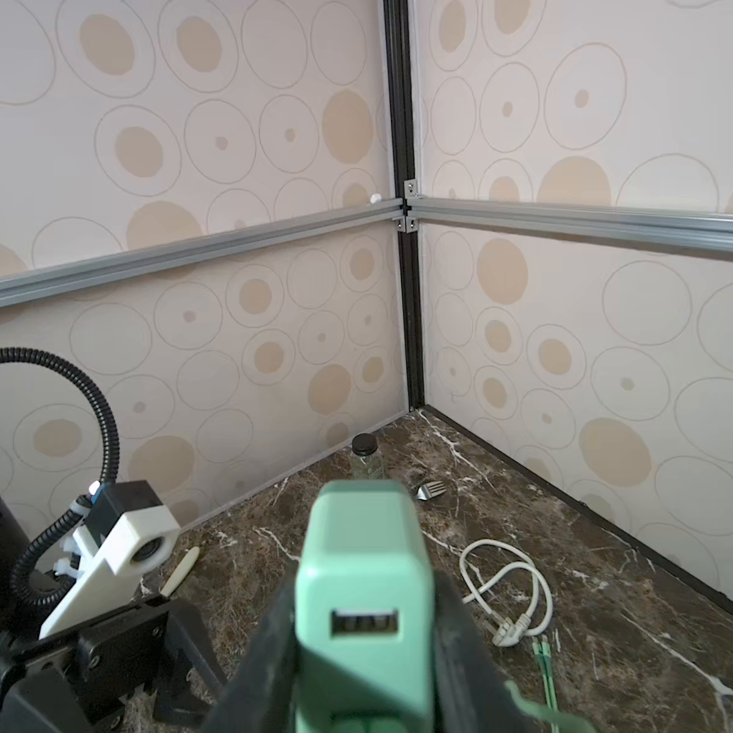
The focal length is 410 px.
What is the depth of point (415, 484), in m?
0.744
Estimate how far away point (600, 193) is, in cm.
51.9
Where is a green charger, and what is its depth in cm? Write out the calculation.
Location: (364, 599)
Endpoints: (295, 606), (433, 606)
Apparent size = 433 − 295 = 138 px
Physical size ≈ 2.5 cm
Distance = focal length × physical size ÷ apparent size = 410 × 2.5 ÷ 138 = 7.4 cm
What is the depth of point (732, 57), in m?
0.383
